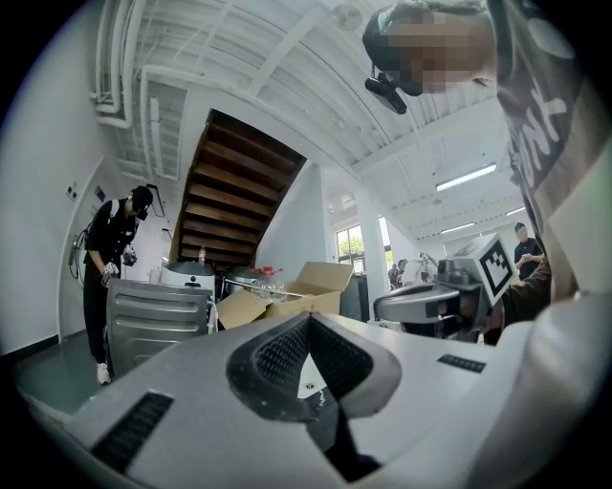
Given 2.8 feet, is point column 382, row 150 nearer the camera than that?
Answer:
No.
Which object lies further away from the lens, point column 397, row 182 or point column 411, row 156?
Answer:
Point column 397, row 182.
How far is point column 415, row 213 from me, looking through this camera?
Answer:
Approximately 10.9 feet.
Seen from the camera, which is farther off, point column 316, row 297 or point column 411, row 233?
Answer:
Point column 411, row 233.
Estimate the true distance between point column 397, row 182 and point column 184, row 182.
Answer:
Approximately 12.3 feet.
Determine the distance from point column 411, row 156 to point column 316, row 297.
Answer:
Approximately 8.1 feet.
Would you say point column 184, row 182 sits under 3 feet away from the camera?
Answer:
No.
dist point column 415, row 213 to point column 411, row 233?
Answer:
Approximately 5.6 feet.
